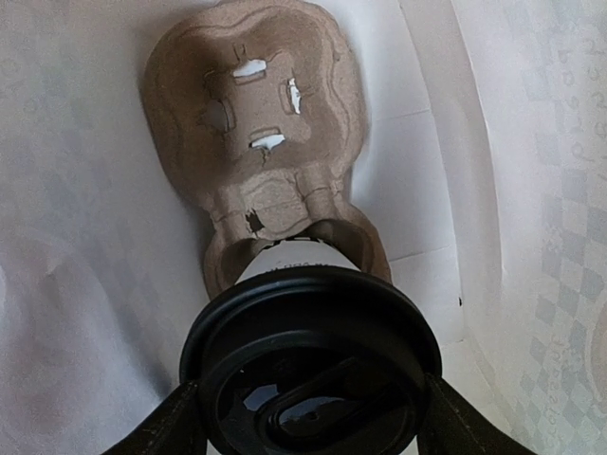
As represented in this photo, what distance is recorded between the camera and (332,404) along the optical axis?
8.8 centimetres

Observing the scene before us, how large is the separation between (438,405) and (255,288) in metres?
0.063

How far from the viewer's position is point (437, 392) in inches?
3.06

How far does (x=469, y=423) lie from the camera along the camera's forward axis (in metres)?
0.060

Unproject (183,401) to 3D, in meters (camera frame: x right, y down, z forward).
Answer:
(-0.035, 0.049, 0.076)

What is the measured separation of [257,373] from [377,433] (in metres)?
0.044

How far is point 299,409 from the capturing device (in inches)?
3.45

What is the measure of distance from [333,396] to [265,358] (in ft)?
0.081

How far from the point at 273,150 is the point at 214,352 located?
0.131 m

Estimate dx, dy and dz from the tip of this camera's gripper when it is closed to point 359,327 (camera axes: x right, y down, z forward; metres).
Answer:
(0.012, -0.027, -0.008)

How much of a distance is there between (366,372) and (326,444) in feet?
0.106

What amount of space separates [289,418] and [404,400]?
0.036 metres

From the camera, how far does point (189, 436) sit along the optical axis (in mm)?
75

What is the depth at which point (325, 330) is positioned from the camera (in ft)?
0.262

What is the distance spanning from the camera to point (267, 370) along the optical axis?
85 millimetres

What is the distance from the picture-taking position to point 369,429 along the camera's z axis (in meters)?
0.087

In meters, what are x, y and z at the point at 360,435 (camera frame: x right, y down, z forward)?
(0.017, 0.068, 0.088)

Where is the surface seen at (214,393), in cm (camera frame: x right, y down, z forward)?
(-2.7, 4.8, 8.1)

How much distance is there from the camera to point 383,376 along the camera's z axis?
84mm

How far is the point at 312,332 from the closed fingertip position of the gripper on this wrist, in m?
0.030
